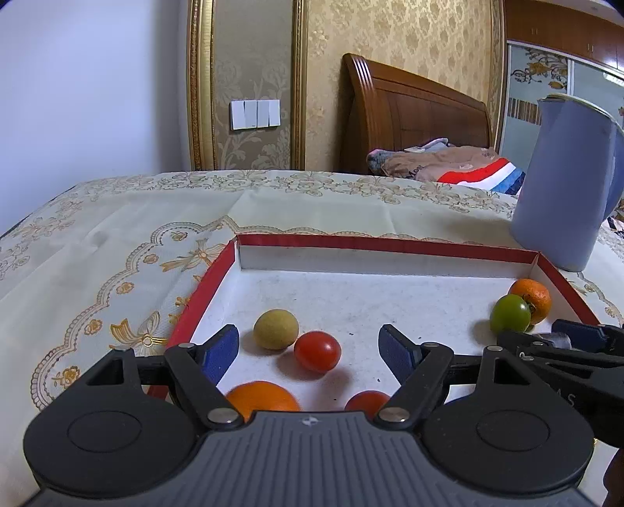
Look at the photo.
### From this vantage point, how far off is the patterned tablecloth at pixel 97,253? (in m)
The camera is 0.276m from the patterned tablecloth at pixel 97,253.

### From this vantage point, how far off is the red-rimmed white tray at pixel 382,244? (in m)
The camera is 0.249m from the red-rimmed white tray at pixel 382,244.

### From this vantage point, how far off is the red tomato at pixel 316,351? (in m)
The camera is 0.160m from the red tomato at pixel 316,351.

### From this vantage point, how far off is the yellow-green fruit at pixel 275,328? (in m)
The camera is 0.175m from the yellow-green fruit at pixel 275,328.

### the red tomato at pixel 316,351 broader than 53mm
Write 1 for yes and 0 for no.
0

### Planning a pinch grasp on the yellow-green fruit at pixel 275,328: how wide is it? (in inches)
I'd put it at 1.2in.

